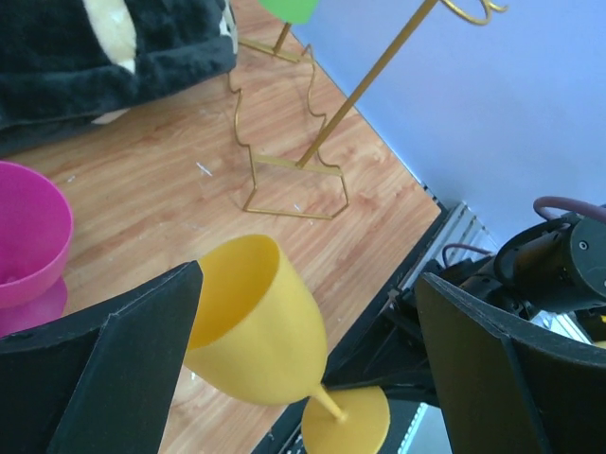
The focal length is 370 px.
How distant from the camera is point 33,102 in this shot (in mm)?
291

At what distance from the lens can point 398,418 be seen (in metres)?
0.482

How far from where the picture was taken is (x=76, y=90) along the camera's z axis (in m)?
0.308

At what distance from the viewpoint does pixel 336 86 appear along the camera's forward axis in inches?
29.51

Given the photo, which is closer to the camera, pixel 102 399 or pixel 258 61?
pixel 102 399

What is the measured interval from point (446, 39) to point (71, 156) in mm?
635

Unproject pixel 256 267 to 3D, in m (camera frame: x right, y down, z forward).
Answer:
(-0.032, 0.022, 0.223)

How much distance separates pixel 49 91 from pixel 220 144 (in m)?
0.252

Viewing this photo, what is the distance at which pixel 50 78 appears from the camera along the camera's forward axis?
29.4cm

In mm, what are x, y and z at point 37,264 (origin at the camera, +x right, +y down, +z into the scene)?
(-223, 28, 300)

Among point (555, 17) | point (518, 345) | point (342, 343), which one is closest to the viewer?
point (518, 345)

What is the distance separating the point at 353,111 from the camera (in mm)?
744

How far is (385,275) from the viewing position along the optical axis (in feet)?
1.934

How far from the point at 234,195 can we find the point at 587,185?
2.015 ft

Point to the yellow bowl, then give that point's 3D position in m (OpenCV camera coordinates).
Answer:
(260,331), at (-0.024, 0.051, 0.185)

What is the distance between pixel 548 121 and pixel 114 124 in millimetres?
687

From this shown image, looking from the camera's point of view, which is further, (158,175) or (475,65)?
(475,65)

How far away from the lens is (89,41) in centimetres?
30.2
